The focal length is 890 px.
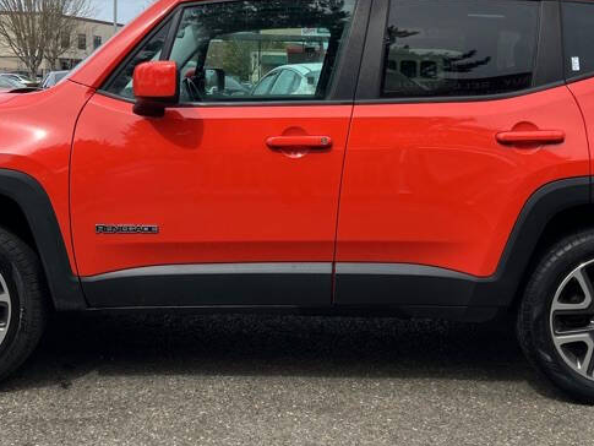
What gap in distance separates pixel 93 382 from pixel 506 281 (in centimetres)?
183

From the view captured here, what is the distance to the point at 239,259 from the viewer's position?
3729 mm

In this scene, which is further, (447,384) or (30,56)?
(30,56)

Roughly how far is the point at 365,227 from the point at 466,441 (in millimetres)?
907

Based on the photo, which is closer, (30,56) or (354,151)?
(354,151)

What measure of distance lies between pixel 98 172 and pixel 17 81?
29.5m

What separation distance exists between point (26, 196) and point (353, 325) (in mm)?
2027

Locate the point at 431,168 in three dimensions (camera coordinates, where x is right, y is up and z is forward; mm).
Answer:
(552, 225, 3643)

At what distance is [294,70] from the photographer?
3.74 metres

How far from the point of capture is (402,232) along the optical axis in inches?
145

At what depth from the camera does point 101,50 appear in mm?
3776

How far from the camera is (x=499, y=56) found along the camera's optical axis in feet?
12.2

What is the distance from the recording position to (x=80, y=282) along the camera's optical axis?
12.3ft

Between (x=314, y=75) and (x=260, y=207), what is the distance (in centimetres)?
61

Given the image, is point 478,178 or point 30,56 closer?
point 478,178

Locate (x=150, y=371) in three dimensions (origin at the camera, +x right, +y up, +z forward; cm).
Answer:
(-67, -67, 413)

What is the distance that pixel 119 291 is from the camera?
376cm

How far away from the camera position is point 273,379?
4.07m

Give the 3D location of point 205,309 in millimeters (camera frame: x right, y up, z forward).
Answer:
(-386, -358, 3804)

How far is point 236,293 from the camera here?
375cm

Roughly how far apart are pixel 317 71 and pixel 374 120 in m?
0.33
